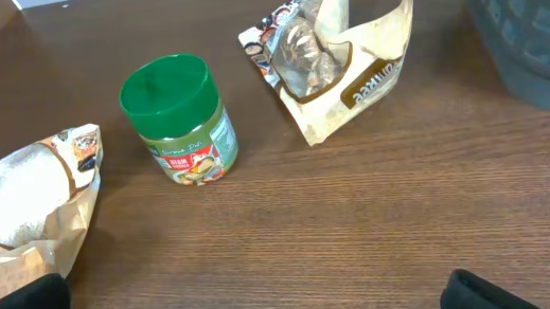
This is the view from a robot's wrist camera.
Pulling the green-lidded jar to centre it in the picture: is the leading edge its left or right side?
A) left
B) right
B) right

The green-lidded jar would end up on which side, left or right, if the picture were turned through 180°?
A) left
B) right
B) right

